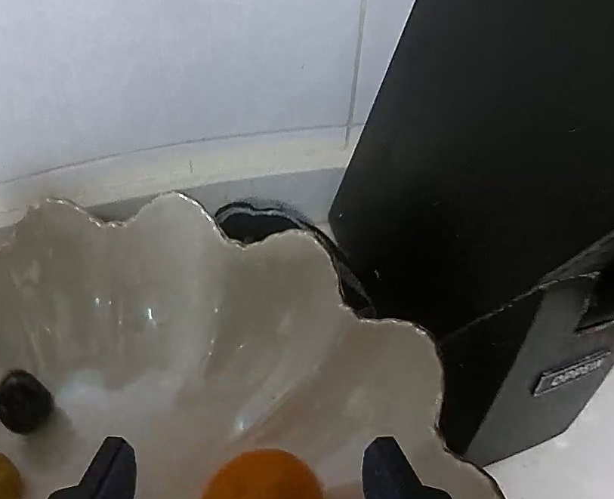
**How far away from the viewer does pixel <273, 343> sit?**
19 centimetres

**How far away from the viewer does pixel <450, 379> sit?**
17 centimetres

**How far away from the viewer does pixel <282, 161> sit?**
27 centimetres

**How far away from the viewer does pixel <135, 229> sit?**
20 centimetres

